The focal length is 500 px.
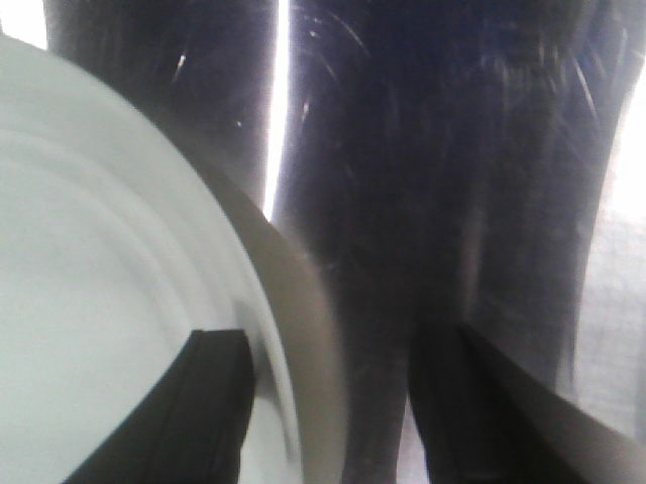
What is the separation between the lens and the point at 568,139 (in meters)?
0.13

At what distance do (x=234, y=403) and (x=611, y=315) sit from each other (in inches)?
3.91

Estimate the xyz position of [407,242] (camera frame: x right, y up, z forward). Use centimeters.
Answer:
(2.4, -0.5, 13.8)

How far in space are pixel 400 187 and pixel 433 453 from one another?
73 mm

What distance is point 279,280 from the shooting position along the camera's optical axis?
0.14 m

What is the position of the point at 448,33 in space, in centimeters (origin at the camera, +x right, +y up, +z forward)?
(3.5, 5.2, 13.7)

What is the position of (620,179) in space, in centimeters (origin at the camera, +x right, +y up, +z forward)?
(7.7, 1.2, 13.0)

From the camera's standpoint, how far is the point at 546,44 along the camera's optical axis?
13.3cm

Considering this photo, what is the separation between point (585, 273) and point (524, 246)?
1.7cm

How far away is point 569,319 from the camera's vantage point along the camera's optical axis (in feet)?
0.43

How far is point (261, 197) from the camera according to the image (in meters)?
0.14

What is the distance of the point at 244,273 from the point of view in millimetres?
130

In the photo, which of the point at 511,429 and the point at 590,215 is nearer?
the point at 511,429

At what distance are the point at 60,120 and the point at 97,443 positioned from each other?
0.299 feet

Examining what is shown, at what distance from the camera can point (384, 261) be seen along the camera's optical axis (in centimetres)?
13.8

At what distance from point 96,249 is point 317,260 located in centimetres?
6.1

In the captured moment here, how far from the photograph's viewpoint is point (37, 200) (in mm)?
141

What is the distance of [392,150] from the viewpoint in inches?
5.46

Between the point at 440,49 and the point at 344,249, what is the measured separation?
2.39 inches

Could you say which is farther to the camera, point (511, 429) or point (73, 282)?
point (73, 282)

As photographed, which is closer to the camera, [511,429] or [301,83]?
[511,429]
